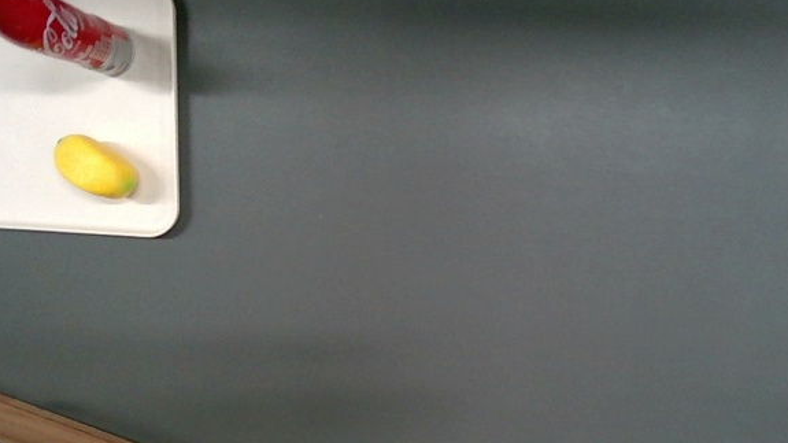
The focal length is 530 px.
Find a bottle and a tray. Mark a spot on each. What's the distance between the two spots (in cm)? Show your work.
Bottle: at (39, 21), depth ≈ 42.4 cm
Tray: at (54, 99), depth ≈ 55.2 cm
Difference across the image ≈ 8.5 cm
Depth difference = 55.2 - 42.4 = 12.8 cm
Straight-line distance = sqrt(difference across the image^2 + depth difference^2) = sqrt(8.5^2 + 12.8^2) = 15.4 cm
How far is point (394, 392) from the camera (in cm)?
59.7
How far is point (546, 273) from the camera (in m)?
0.575
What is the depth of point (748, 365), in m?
0.587
